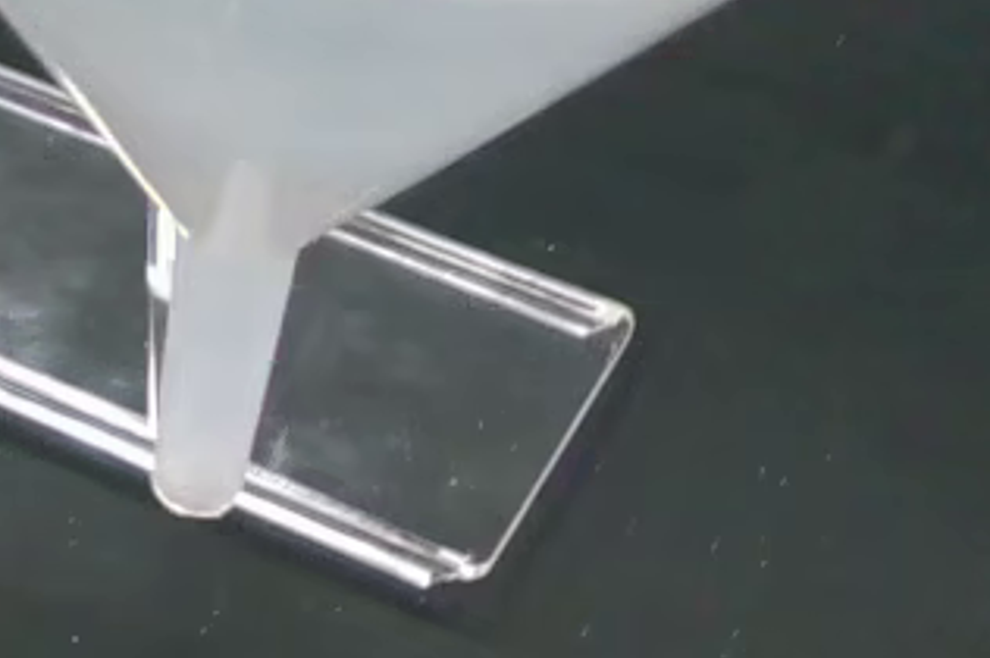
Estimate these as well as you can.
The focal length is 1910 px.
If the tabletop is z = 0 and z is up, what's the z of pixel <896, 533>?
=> 0.0 cm
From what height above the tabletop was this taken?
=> 31.4 cm
